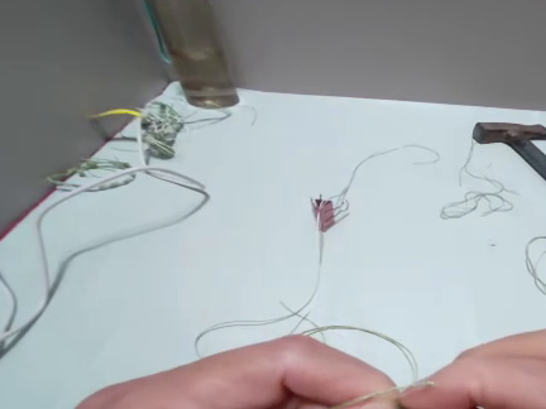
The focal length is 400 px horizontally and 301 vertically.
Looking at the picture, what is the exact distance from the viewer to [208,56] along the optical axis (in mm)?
573

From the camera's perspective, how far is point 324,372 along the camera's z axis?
3.47 inches

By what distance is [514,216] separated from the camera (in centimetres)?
35.4

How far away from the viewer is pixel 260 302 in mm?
307

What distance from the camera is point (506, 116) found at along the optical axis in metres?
0.539

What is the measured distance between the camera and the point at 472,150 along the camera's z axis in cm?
47.2

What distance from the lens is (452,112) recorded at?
56.6 centimetres

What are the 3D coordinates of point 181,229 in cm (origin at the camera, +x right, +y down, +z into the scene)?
(-7.4, 3.2, 39.7)

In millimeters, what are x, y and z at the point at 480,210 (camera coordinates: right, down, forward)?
(199, 0, 369)

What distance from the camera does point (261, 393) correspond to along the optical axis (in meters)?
0.087

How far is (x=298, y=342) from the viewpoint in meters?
0.096
